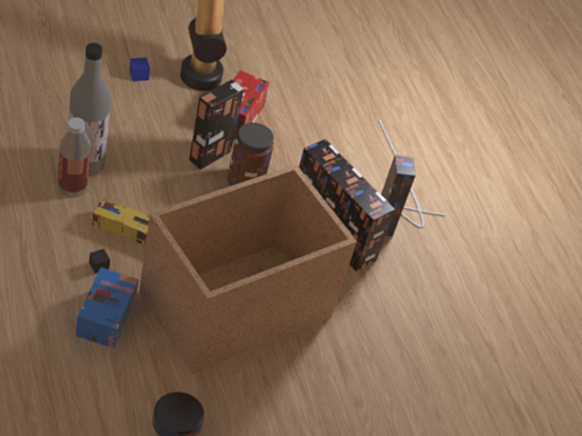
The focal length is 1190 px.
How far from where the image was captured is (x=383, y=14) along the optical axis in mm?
2872

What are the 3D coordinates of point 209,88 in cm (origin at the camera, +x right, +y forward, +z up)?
(-17.6, 257.6, 28.0)

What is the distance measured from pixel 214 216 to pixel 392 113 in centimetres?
66.9

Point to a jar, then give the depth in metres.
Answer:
(250, 153), 2.313 metres

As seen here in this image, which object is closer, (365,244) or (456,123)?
(365,244)

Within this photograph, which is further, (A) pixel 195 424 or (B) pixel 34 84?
(B) pixel 34 84

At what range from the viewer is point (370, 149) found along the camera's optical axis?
2554mm

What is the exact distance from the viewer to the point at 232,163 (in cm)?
236.3

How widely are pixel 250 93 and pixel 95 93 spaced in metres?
0.399

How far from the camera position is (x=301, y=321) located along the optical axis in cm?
217.9

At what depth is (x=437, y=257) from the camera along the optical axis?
93.78 inches

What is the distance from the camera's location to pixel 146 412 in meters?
2.027

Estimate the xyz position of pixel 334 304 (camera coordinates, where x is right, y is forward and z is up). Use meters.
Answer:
(0.080, 2.204, -0.160)

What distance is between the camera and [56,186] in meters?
2.326

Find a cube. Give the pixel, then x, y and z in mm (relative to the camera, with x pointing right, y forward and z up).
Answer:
[139,69], at (-322, 2540, 316)

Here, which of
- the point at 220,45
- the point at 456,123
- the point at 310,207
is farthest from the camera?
the point at 456,123

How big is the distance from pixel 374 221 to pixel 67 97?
28.72 inches

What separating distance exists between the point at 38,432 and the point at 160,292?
32.1 centimetres

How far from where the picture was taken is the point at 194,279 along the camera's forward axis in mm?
1956
